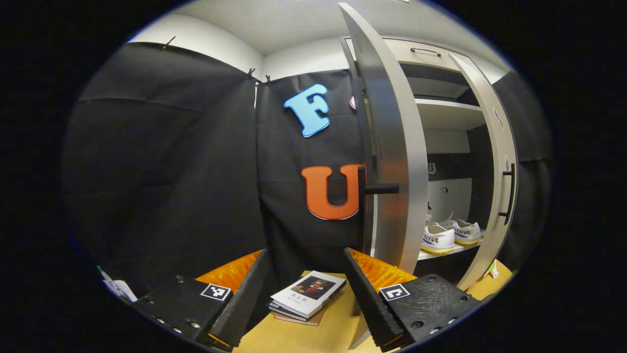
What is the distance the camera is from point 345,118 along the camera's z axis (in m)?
0.822

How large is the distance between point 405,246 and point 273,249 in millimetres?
965

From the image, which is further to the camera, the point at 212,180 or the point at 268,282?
the point at 268,282

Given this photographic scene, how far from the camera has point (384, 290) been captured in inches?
2.50

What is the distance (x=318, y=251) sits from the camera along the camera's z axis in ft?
2.770

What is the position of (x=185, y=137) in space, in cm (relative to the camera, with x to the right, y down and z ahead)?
(-51.8, -18.3, 50.4)

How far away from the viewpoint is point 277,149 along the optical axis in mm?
884

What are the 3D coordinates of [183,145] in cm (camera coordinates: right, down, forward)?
(-51.8, -14.5, 50.1)

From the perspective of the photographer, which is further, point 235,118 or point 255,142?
point 255,142

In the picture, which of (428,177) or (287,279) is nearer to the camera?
(428,177)

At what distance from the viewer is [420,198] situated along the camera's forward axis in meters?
0.094

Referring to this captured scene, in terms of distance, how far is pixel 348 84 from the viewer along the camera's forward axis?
810 millimetres

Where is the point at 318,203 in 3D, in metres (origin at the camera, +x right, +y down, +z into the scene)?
(0.026, 0.163, 0.854)

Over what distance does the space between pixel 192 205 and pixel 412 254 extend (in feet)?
2.324

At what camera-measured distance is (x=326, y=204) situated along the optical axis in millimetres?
845

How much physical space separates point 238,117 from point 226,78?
10.79 inches

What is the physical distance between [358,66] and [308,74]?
0.723 metres

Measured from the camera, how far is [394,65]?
0.094 meters

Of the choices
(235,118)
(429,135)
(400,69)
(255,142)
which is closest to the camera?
(400,69)

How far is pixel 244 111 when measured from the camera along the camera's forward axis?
2.596 feet

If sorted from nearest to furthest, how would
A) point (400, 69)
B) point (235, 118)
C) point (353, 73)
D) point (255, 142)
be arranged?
1. point (400, 69)
2. point (353, 73)
3. point (235, 118)
4. point (255, 142)

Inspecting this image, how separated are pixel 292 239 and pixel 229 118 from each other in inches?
32.10

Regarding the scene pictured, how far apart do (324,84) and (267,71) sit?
21.72 inches
